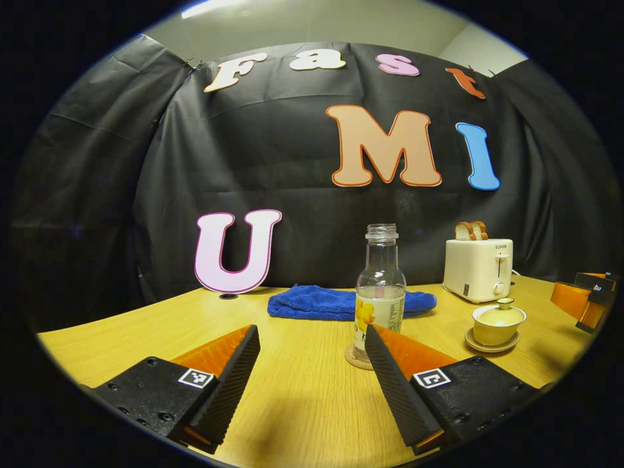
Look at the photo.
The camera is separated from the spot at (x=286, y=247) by 62.0 centimeters.
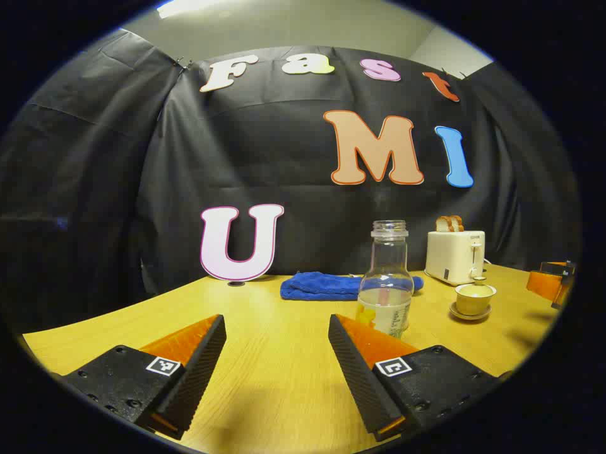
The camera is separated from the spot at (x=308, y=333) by 26.6 centimeters.
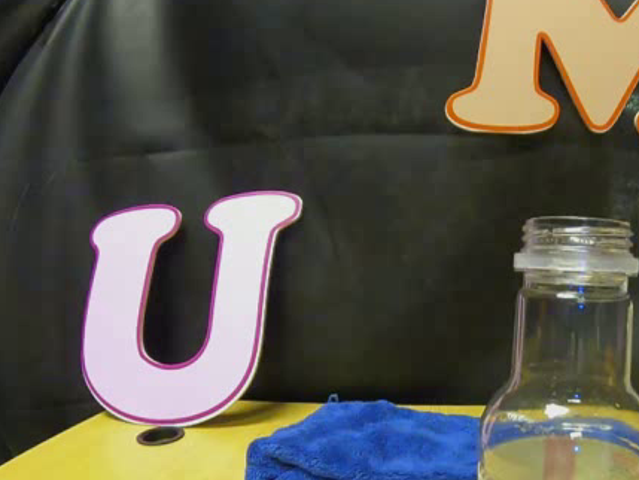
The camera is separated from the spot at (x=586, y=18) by 44.5 centimeters.
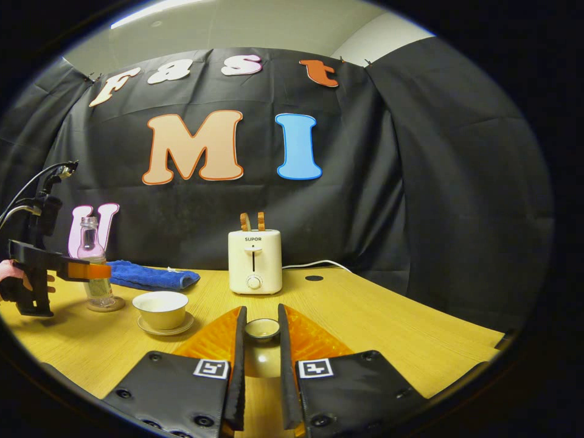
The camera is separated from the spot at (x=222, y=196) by 65.7 centimeters.
